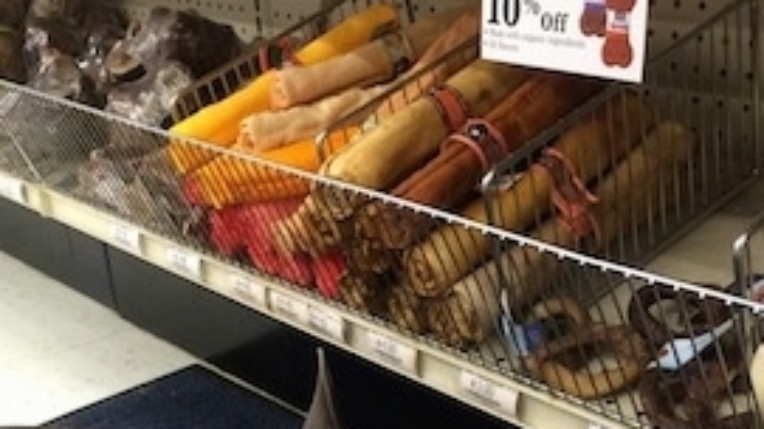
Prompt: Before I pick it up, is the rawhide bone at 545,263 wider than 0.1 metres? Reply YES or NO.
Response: NO

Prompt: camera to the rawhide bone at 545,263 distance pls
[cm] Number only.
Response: 163.7

